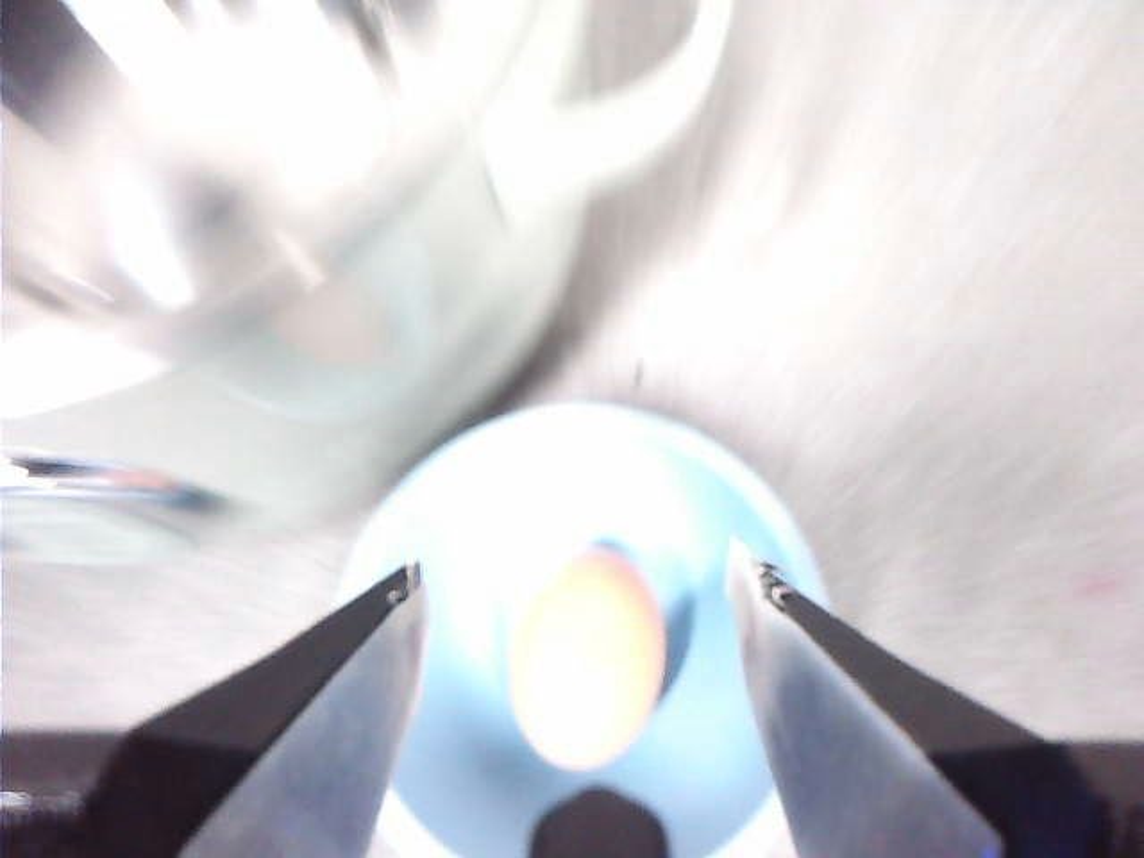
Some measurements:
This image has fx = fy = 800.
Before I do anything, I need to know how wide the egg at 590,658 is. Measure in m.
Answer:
0.04 meters
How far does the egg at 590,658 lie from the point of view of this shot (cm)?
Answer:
21 centimeters
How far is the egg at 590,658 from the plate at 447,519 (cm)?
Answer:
5 centimeters
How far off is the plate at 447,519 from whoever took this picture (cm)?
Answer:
22 centimeters
